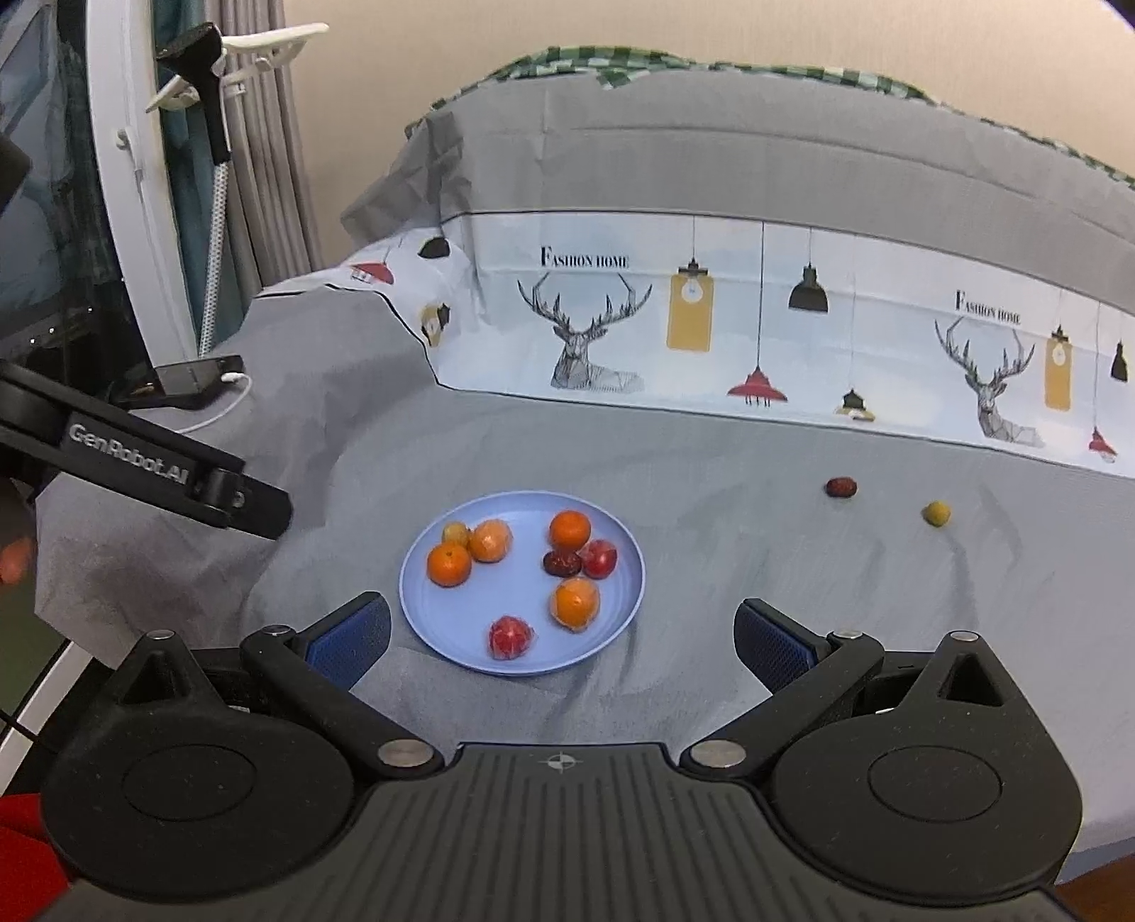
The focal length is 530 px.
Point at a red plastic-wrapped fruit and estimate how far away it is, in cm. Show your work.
Location: (510, 638)
Edges: (488, 637), (533, 637)
Size in the image = 533 − 488 = 45 px
Physical size ≈ 3.3 cm
Depth = focal length × physical size ÷ size in the image = 530 × 3.3 ÷ 45 = 38.9 cm
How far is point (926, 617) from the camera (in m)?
0.368
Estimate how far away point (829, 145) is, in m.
0.565
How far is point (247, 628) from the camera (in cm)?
39.2
